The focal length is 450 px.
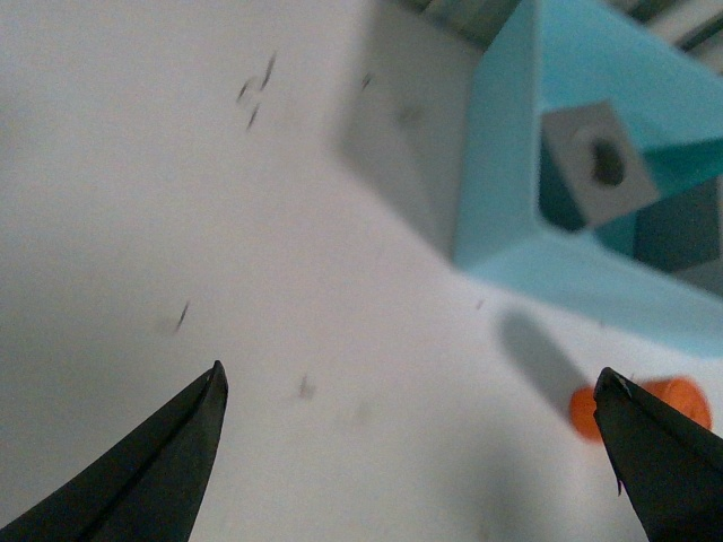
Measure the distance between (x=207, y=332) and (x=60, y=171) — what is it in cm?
13.3

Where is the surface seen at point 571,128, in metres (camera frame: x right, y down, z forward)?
(0.151, -0.108, 0.322)

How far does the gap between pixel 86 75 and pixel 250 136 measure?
11.0 centimetres

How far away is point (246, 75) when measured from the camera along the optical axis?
0.34 metres

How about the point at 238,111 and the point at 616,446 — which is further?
the point at 238,111

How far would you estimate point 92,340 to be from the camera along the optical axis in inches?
9.84

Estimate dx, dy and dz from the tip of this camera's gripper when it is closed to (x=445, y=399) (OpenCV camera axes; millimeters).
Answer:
(51, 64, 216)

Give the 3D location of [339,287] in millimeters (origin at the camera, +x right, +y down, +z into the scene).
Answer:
(-15, 7, 314)

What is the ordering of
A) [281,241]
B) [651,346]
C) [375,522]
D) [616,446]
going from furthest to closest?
[651,346]
[281,241]
[375,522]
[616,446]

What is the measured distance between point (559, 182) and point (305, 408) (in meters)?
0.23

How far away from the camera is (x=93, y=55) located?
11.81 inches

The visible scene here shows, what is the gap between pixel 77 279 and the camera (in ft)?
0.84

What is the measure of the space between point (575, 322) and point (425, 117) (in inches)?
8.58

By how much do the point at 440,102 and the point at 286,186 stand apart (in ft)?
0.57

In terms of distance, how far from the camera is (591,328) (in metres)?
0.39

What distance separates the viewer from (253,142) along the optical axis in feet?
1.06

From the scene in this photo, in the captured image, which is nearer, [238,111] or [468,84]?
[238,111]

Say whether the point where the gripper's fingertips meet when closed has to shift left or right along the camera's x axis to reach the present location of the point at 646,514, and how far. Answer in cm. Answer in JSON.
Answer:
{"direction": "right", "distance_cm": 4.5}

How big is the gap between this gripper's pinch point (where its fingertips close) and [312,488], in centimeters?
19.9

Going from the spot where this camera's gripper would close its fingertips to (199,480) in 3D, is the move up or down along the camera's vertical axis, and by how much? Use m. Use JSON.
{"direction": "down", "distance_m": 0.018}

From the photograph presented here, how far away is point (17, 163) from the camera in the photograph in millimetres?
264

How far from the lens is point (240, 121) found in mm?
325

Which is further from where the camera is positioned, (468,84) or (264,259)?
(468,84)

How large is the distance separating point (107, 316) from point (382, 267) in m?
0.18

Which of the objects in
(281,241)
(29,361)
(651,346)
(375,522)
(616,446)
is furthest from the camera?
(651,346)

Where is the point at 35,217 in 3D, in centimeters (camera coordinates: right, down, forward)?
(-18.9, -3.5, 25.9)

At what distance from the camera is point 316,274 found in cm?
31.1
